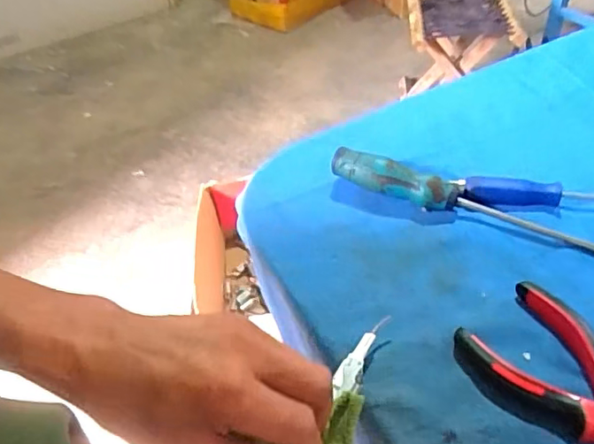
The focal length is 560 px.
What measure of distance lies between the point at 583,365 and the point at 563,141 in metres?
0.248

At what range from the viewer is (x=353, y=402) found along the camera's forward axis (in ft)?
1.072

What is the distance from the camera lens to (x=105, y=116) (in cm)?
186.5

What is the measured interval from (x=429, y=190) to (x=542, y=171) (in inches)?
4.36

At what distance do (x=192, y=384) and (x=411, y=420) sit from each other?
149mm

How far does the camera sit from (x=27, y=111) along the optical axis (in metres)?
1.898

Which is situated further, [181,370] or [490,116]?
[490,116]

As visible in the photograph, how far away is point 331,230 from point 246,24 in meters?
1.812

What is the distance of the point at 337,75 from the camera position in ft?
6.176

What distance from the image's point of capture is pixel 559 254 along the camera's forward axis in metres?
0.418

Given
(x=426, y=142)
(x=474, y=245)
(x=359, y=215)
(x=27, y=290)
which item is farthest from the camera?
(x=426, y=142)

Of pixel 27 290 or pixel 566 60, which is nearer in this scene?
pixel 27 290

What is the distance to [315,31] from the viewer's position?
6.831 feet

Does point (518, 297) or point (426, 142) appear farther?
point (426, 142)

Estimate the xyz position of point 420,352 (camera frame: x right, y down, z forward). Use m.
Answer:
(0.085, 0.090, 0.373)

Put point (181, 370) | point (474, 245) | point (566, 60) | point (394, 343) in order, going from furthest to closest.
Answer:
point (566, 60)
point (474, 245)
point (394, 343)
point (181, 370)

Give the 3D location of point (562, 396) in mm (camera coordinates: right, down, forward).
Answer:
(158, 104, 318)

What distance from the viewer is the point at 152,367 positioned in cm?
27.1

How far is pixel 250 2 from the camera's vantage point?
6.767ft

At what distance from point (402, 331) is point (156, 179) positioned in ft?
4.133

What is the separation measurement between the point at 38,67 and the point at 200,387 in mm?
2093

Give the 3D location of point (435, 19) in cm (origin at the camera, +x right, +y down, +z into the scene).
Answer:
(36.4, -52.2, 148.9)

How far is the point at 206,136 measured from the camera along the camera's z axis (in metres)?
1.696
